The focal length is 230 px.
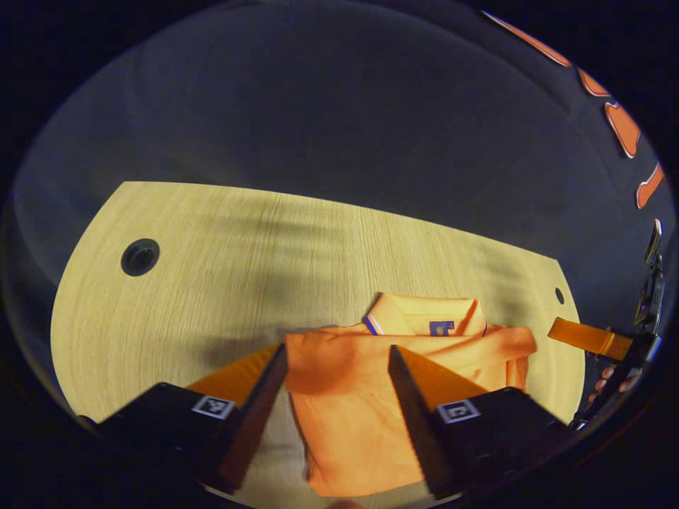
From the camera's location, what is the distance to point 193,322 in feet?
0.583

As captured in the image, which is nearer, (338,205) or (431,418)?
(431,418)

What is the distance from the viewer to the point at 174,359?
0.481ft

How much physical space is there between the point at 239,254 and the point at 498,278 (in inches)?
16.39

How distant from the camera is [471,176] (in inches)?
10.10

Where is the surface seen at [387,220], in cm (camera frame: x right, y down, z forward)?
(7.6, -6.0, 34.8)

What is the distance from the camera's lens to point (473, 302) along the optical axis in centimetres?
26.9

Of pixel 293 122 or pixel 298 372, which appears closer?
pixel 298 372

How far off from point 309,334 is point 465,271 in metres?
0.266

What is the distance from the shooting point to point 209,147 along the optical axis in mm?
232

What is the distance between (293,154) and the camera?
251 millimetres

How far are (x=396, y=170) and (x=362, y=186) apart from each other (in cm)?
5.8

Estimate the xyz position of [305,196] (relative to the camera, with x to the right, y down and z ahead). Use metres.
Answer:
(-0.052, -0.101, 0.334)

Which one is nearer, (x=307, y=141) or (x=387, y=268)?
(x=307, y=141)

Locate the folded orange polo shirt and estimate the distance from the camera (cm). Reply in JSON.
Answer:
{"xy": [354, 395], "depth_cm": 16.9}

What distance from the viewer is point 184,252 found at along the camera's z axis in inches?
8.76

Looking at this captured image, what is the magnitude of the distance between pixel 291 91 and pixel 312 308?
0.257 meters

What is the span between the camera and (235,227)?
0.265 meters

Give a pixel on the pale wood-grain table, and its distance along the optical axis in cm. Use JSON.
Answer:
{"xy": [226, 247], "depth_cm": 24.3}
